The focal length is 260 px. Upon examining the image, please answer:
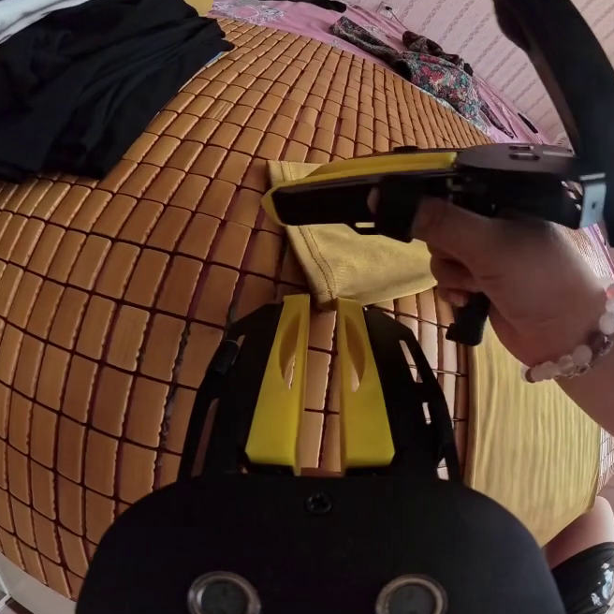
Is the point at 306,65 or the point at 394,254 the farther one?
the point at 306,65

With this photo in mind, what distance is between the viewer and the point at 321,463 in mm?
159

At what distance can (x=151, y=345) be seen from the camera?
150 mm

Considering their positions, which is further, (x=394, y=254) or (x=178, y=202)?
(x=394, y=254)

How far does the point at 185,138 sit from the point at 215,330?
0.633 feet

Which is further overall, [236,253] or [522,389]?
[522,389]

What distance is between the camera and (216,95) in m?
0.239

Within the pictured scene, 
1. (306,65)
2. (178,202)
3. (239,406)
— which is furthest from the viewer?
(306,65)

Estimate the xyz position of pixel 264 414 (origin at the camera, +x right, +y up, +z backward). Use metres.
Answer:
(-0.012, -0.031, -0.072)

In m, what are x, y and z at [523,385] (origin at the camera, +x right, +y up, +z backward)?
(0.255, -0.097, -0.240)

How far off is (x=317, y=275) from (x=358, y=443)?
14.3 centimetres

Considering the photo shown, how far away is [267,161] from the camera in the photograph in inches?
8.83

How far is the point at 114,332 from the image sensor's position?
0.145m

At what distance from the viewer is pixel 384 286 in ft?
0.708

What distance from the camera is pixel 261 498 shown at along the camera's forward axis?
49mm

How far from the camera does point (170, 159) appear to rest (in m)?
0.199

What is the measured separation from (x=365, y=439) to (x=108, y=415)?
15.6cm

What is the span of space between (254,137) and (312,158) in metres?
0.064

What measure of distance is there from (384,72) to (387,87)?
0.089m

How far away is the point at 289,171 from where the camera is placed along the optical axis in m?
0.227

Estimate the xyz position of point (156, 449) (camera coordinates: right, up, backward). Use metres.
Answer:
(-0.092, -0.086, -0.133)

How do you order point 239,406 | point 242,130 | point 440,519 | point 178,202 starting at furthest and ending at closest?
point 242,130
point 178,202
point 239,406
point 440,519

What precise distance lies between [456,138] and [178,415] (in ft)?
2.001
